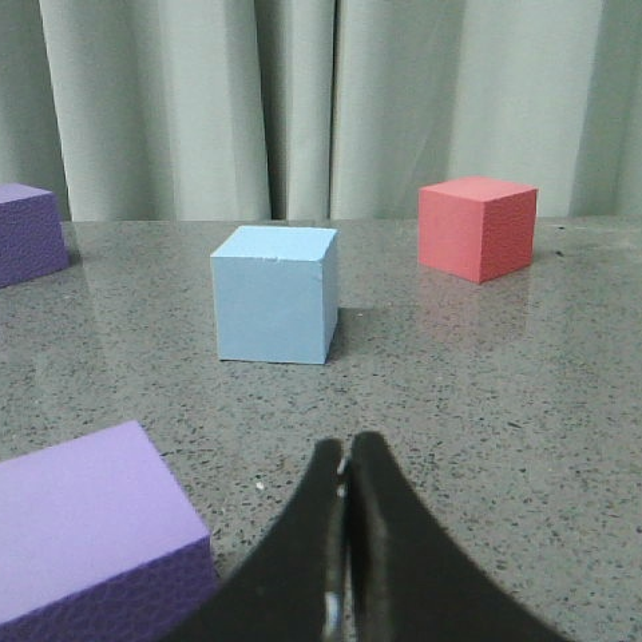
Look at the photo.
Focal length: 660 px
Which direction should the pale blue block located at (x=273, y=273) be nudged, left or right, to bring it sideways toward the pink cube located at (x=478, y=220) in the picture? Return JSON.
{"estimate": "right"}
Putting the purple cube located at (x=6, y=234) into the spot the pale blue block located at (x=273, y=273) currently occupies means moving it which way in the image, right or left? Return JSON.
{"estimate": "right"}
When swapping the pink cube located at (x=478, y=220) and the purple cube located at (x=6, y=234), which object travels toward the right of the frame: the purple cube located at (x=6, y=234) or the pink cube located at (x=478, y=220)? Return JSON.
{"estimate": "the purple cube"}
